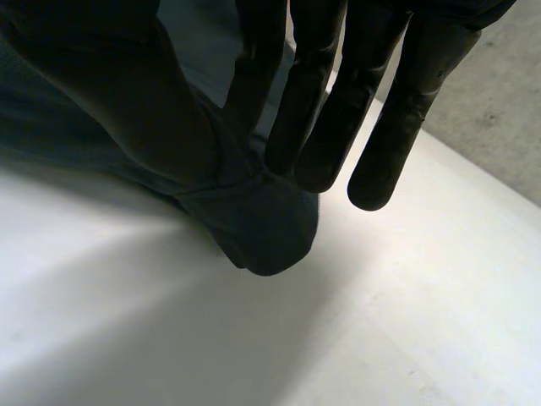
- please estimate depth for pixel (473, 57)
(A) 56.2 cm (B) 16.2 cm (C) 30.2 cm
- A
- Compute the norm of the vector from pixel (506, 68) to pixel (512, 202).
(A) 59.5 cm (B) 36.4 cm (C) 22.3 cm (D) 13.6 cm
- C
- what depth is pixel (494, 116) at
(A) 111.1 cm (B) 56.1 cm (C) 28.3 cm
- B
